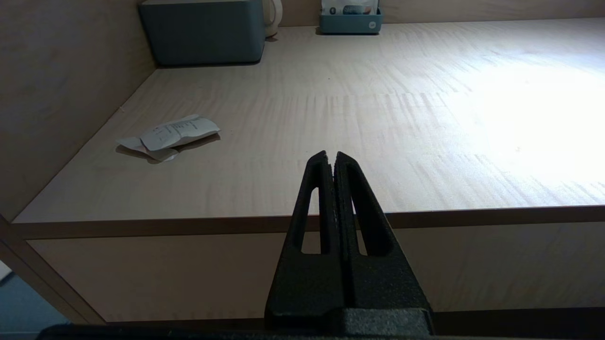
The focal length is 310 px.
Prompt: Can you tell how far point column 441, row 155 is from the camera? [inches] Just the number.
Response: 11.0

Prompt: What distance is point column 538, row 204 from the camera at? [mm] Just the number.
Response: 230

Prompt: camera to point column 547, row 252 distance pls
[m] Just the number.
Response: 0.259

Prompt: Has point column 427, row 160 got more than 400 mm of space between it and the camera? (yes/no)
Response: no

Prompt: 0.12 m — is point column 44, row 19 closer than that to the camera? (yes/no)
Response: no

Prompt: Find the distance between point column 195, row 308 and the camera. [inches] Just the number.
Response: 11.7

